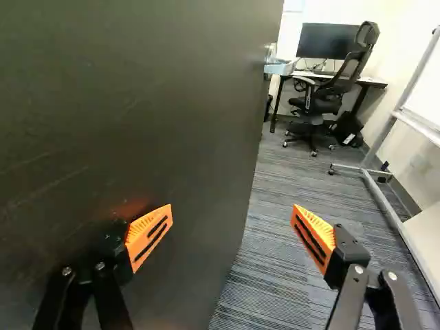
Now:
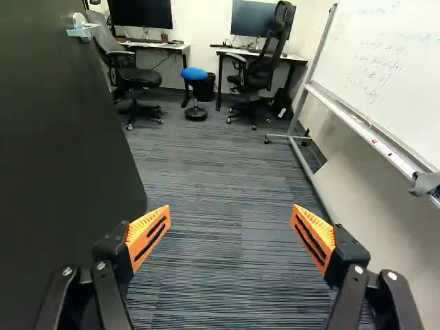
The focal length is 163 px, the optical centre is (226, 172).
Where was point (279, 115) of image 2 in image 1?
[345, 142]
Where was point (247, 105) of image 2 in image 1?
[307, 129]
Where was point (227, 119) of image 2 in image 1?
[284, 143]
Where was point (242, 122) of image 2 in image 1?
[300, 147]
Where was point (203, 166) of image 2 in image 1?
[259, 194]
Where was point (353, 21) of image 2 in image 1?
out of view
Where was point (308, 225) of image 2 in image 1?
on the gripper
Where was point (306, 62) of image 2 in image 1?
[385, 85]
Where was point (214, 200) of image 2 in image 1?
[272, 238]
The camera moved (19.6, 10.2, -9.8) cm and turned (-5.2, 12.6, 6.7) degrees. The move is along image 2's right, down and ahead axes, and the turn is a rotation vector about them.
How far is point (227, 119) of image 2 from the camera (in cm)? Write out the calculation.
In image 1: (284, 143)
Lens distortion: small
Without the rotation = (284, 143) rotated by (5.2, -12.6, -6.7) degrees = (242, 125)
Disparity in x = 242 − 227 = 15 px
Pixels from centre = 242 − 226 = 16 px
Depth = (focal length × move right − pixels from centre × move ahead) ÷ disparity = (163 × 19.6 − 16 × (-9.8)) ÷ 15 = (3194.8 − (-156.8)) ÷ 15 = 3351.6 ÷ 15 = 223.4 cm
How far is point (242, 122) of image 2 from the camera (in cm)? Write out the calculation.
In image 1: (300, 147)
Lens distortion: small
Without the rotation = (300, 147) rotated by (5.2, -12.6, -6.7) degrees = (257, 128)
Disparity in x = 257 − 242 = 15 px
Pixels from centre = 257 − 226 = 31 px
Depth = (focal length × move right − pixels from centre × move ahead) ÷ disparity = (163 × 19.6 − 31 × (-9.8)) ÷ 15 = (3194.8 − (-303.8)) ÷ 15 = 3498.6 ÷ 15 = 233.2 cm
